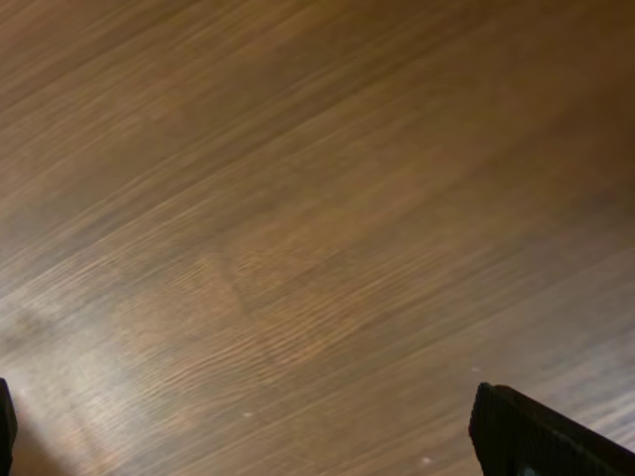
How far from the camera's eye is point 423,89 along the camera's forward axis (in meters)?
0.339

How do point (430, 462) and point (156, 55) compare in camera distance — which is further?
point (156, 55)

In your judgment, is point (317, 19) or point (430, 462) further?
point (317, 19)

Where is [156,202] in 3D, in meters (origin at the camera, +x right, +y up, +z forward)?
(-0.118, 0.026, 0.340)

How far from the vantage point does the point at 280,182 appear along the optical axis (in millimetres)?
338

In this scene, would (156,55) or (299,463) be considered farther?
(156,55)

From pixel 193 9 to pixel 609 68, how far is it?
290 mm

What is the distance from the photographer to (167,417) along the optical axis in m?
0.330

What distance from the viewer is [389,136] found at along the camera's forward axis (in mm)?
338

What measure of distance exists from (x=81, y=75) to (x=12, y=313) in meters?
0.191

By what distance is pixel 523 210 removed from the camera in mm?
331

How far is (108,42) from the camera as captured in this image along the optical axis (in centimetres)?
35.0

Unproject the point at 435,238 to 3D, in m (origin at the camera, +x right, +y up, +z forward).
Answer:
(0.077, 0.000, 0.332)

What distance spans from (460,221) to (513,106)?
85 mm

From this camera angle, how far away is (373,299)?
33.1 cm

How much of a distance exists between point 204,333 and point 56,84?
0.226 meters

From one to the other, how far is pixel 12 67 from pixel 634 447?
51.1cm

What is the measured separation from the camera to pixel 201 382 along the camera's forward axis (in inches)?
13.04

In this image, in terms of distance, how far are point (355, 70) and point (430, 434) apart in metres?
0.251

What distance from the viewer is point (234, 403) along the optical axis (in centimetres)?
33.0

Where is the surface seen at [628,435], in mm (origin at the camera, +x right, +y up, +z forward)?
(189, -121, 321)
